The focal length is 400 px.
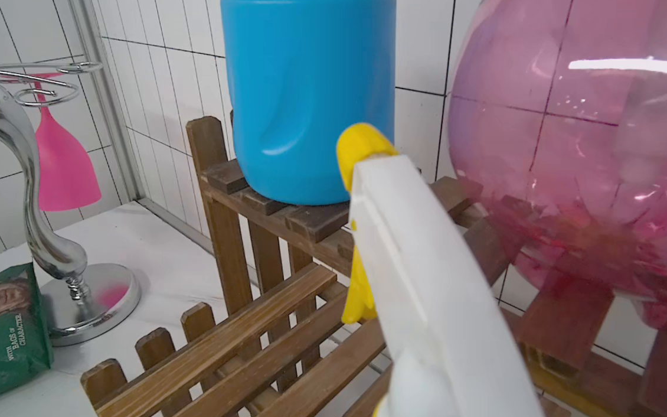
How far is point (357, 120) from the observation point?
0.682 ft

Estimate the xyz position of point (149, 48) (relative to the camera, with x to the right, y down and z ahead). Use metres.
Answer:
(-0.309, -0.247, 0.687)

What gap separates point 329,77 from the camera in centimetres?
19.6

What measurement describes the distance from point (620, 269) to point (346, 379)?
0.194 meters

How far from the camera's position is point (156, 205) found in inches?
35.41

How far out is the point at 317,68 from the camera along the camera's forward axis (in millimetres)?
194

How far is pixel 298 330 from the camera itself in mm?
316

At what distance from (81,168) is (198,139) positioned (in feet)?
1.338

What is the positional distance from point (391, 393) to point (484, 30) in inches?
5.08

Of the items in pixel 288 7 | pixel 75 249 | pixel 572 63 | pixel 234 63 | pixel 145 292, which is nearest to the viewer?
pixel 572 63

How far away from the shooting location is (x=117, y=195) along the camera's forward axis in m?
0.913

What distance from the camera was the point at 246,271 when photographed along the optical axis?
1.114 feet

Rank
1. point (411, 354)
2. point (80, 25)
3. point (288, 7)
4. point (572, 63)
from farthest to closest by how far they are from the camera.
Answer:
point (80, 25), point (288, 7), point (572, 63), point (411, 354)

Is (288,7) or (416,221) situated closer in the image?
(416,221)

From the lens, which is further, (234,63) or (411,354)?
(234,63)

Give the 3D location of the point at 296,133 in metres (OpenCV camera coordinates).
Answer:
(-0.019, -0.035, 0.205)

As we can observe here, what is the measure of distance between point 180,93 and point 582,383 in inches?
26.40

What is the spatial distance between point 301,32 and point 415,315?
151 millimetres

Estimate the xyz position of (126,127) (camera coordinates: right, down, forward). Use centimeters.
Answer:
(-45.5, -16.2, 88.7)

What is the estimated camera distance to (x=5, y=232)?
0.776 m

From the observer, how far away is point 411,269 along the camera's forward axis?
74 mm

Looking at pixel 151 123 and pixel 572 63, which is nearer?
pixel 572 63
